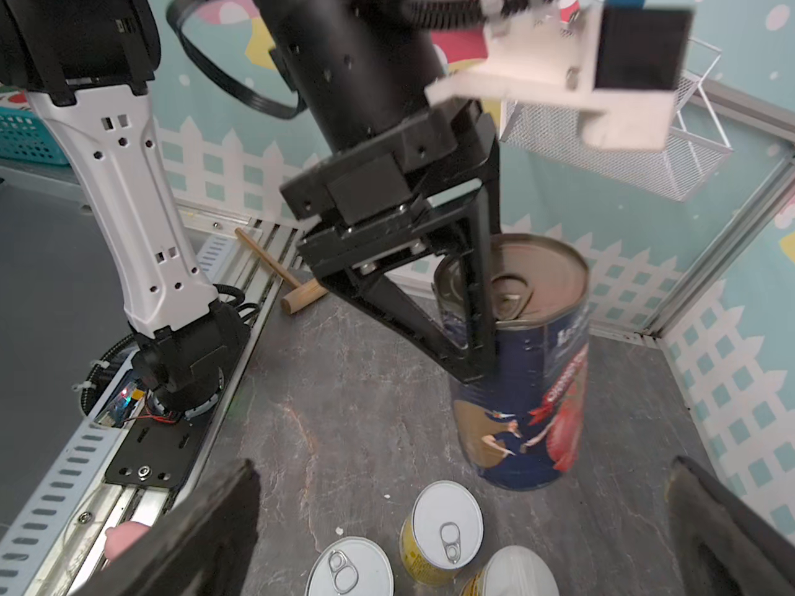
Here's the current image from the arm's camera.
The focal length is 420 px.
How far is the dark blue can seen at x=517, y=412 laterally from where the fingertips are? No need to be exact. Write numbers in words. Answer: right three centimetres
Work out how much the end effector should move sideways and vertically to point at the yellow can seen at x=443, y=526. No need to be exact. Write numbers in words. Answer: left one centimetre, down thirty-three centimetres
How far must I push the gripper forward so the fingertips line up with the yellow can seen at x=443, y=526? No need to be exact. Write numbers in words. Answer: twenty centimetres
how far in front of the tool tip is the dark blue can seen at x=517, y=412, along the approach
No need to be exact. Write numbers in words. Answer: eight centimetres
